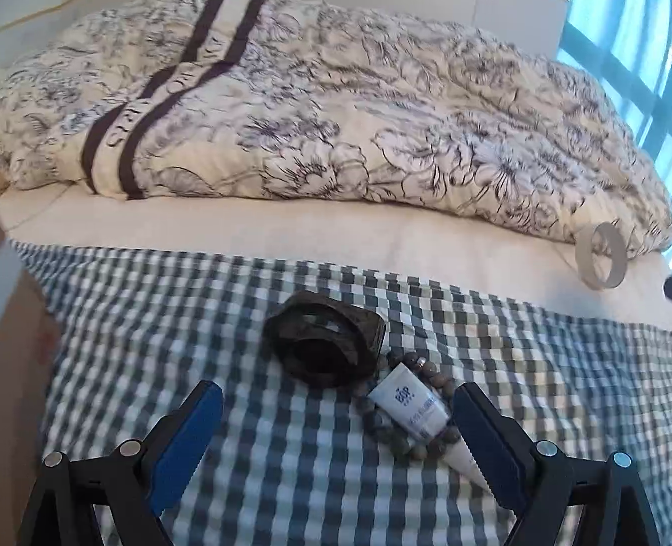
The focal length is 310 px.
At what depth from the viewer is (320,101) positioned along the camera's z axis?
374 millimetres

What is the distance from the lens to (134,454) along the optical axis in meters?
0.06

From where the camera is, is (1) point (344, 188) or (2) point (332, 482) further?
(1) point (344, 188)

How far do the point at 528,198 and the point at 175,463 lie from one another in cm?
38.2

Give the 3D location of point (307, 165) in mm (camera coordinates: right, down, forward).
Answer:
(-30, -111, 305)

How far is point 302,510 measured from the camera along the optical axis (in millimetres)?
133

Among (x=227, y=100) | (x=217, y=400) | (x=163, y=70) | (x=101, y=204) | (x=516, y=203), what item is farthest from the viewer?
(x=163, y=70)

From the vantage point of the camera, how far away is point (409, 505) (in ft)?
0.45

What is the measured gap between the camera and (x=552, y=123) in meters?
0.37

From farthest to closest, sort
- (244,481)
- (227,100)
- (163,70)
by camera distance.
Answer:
(163,70)
(227,100)
(244,481)

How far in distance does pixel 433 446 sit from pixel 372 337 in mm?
79

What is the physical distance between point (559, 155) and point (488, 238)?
0.626 ft

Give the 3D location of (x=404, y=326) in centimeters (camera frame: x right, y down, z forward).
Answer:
(5.2, 4.0, 22.6)

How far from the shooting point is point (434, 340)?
220mm

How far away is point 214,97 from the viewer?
1.260 feet

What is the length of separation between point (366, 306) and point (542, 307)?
180mm

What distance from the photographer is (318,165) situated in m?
0.30

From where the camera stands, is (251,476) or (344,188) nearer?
(251,476)

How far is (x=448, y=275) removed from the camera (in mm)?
274

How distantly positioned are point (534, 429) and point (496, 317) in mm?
98

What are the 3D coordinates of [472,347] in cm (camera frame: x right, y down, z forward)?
(10.6, 5.6, 21.7)

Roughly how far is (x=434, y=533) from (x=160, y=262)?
0.30 metres

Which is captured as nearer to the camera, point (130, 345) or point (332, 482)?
point (332, 482)
